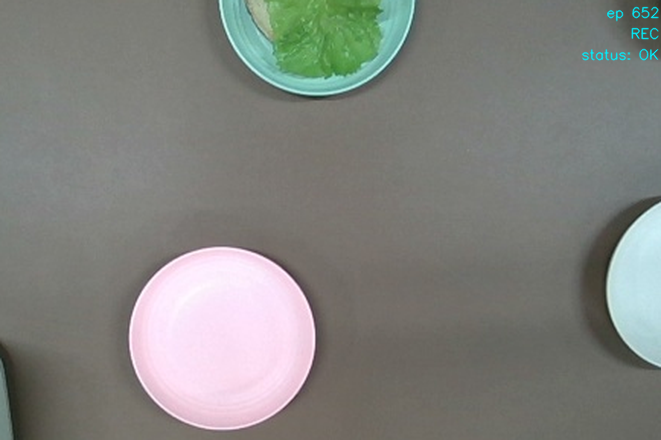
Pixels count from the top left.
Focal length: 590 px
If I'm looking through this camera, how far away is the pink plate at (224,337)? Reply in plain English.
Estimated at 65.5 centimetres.
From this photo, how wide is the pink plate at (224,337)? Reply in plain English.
Best guess: 20.4 centimetres.
